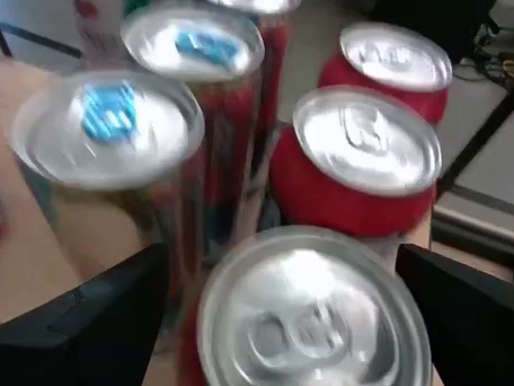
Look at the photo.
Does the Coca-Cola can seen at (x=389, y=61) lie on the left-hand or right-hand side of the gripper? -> right
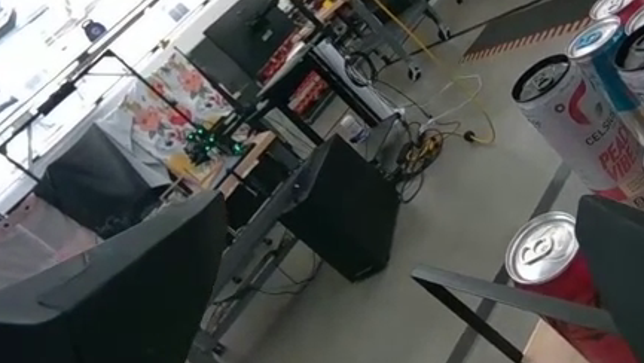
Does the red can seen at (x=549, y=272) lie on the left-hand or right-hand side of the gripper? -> right
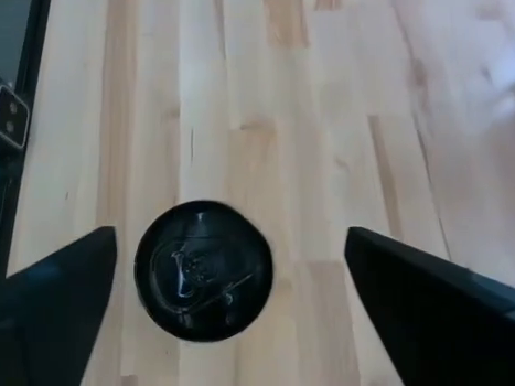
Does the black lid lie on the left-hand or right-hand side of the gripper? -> left
